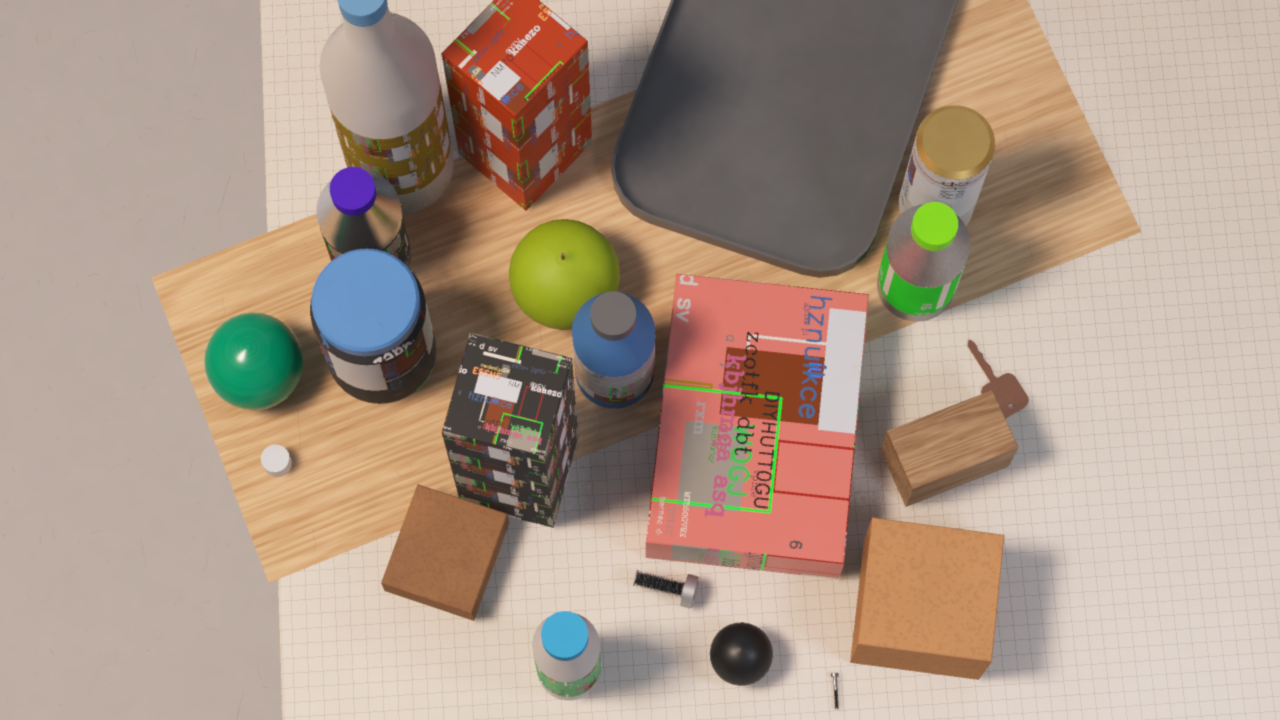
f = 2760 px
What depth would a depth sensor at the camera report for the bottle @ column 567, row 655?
1.75 meters

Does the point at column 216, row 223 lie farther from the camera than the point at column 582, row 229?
Yes

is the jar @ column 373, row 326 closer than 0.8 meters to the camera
No

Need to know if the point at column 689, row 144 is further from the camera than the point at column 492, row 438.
Yes

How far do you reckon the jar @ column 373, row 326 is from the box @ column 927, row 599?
0.41 meters

